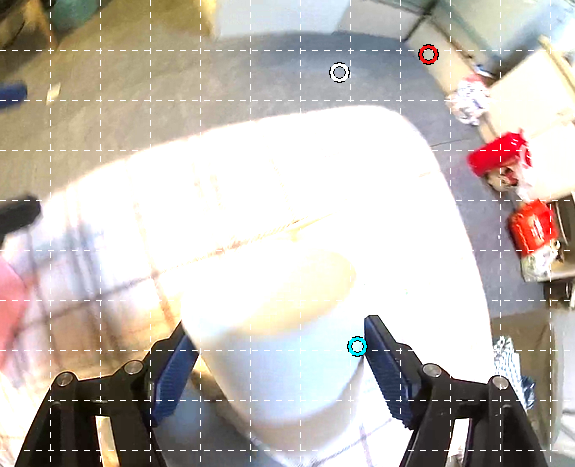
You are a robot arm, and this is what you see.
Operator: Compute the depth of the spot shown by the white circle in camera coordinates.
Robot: 95.0 cm
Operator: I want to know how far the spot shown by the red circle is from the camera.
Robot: 113.0 cm
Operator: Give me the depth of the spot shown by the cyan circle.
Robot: 8.5 cm
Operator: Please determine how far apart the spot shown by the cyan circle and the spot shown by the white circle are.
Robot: 115.2 cm
